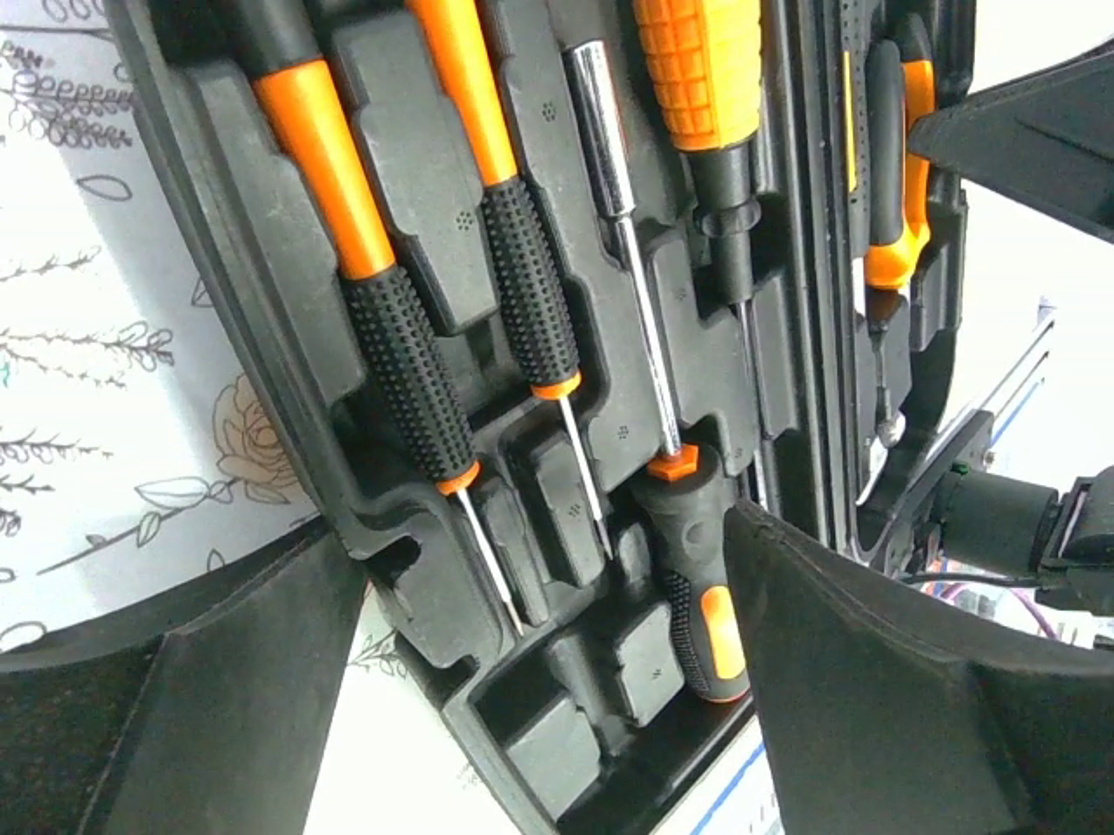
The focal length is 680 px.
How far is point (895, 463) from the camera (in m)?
0.348
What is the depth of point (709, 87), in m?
0.138
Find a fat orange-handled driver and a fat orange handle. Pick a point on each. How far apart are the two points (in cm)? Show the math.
Fat orange-handled driver: pixel (272, 33), depth: about 8.8 cm
Fat orange handle: pixel (702, 44), depth: about 13.3 cm
Gap across the image: about 7.0 cm
Depth gap = 13.3 - 8.8 = 4.5 cm
Distance = sqrt(gap across the image^2 + depth gap^2) = sqrt(7.0^2 + 4.5^2) = 8.3 cm
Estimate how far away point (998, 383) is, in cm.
54.0
